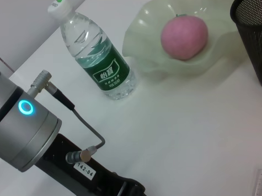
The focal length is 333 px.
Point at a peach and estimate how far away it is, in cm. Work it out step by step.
Position in the image: (185, 37)
Edges: (169, 21), (200, 52)
Span in the image = sqrt((200 - 169)^2 + (52 - 21)^2) = 44 px
Physical span: about 6.4 cm
Depth = focal length * physical span / span in the image = 333 * 6.4 / 44 = 48.4 cm
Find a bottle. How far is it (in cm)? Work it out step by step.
Position in the image: (94, 55)
Edges: (54, 1), (128, 94)
Span in the image = sqrt((128 - 54)^2 + (94 - 1)^2) = 119 px
Physical span: about 18.0 cm
Depth = focal length * physical span / span in the image = 333 * 18.0 / 119 = 50.4 cm
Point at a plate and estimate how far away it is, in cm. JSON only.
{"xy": [141, 44], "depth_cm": 54.0}
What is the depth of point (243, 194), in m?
0.330
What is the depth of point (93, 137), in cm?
52.1
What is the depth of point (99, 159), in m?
0.482
